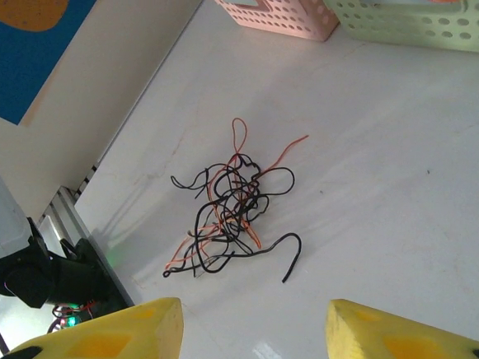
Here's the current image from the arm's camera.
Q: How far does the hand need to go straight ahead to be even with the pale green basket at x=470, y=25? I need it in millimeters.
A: Looks like 215 mm.
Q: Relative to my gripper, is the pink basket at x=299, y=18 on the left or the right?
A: The answer is right.
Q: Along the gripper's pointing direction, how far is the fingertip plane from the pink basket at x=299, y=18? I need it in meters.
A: 0.353 m forward.
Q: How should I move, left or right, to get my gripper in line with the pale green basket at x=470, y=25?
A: Right, as far as I can tell.
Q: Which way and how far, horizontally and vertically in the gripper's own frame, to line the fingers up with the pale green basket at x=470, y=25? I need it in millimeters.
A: The gripper should go 167 mm right and 80 mm up.
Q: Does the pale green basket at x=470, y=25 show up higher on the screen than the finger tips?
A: Yes.
